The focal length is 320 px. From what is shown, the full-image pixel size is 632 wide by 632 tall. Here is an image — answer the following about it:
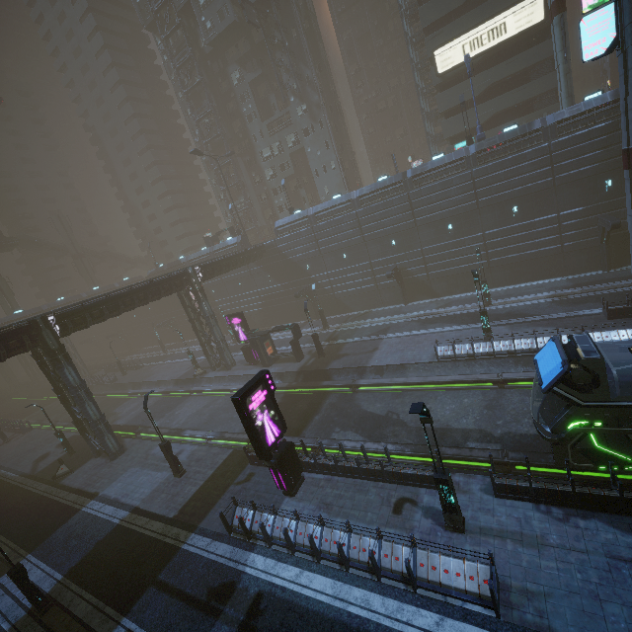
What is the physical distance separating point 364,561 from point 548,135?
3377cm

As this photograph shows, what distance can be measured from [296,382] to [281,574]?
1641cm

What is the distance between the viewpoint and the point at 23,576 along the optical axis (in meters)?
13.3

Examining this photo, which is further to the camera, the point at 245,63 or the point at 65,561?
the point at 245,63

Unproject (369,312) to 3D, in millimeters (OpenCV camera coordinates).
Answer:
(6616, -425, 38844)

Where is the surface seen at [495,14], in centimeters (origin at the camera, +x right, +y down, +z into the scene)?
(1868, -3145, 3294)

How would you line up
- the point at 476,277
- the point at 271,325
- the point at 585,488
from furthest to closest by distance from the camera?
the point at 271,325 > the point at 476,277 > the point at 585,488

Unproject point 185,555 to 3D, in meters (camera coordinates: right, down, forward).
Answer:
(-5.87, 10.75, 14.19)

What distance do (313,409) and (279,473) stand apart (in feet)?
31.5

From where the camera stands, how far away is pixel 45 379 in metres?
65.1

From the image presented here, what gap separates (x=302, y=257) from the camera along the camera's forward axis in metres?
41.3

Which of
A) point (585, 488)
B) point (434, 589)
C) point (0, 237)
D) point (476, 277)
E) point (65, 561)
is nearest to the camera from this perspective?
point (434, 589)

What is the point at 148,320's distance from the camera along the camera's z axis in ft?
203

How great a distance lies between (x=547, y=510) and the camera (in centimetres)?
1105

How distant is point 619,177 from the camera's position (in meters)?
25.7

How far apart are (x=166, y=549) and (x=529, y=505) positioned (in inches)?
618

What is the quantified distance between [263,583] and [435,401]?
13.7 meters

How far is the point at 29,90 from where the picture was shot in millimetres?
74188

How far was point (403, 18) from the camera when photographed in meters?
39.8

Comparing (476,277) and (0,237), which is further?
(0,237)

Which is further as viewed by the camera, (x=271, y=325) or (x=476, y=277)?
(x=271, y=325)

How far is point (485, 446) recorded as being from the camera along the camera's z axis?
15789 mm

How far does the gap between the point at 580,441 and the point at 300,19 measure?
194 feet
